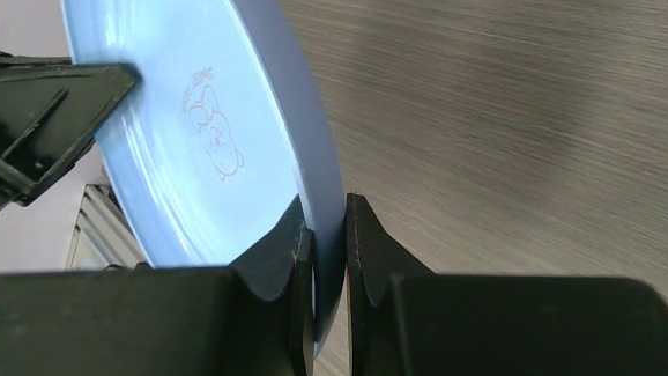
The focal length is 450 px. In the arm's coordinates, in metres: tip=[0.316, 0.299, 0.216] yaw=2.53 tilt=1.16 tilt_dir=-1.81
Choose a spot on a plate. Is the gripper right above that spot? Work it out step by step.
Plate: pixel (190, 66)
Where the gripper would land: (525, 209)
Gap right in the picture ≈ -0.060 m
Gap up in the picture ≈ 0.054 m
Picture right, in the arm's axes = (cos(yaw), sin(yaw)) = (cos(2.53), sin(2.53)) = (-0.819, 0.574)
Picture up, in the arm's axes = (-sin(yaw), cos(yaw)) = (-0.574, -0.819)
Move = gap right × picture right + gap up × picture up = -0.060 × (-0.819, 0.574) + 0.054 × (-0.574, -0.819) = (0.018, -0.079) m
Target = tip + move = (0.316, 0.299) + (0.018, -0.079) = (0.334, 0.220) m
Distance to move = √(0.018² + (-0.079)²) = 0.081 m
Lined up (within 0.02 m)? 0.081 ≥ 0.02, so no
